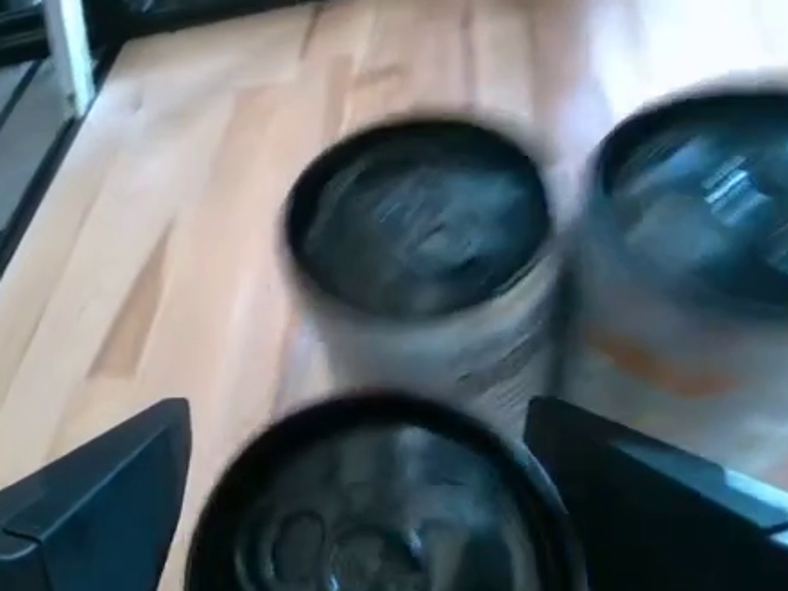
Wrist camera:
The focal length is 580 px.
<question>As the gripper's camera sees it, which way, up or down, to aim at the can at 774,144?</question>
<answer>Up</answer>
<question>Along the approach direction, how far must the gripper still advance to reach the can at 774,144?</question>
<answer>20 mm</answer>
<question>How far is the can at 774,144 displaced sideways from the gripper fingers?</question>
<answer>Right by 79 mm</answer>
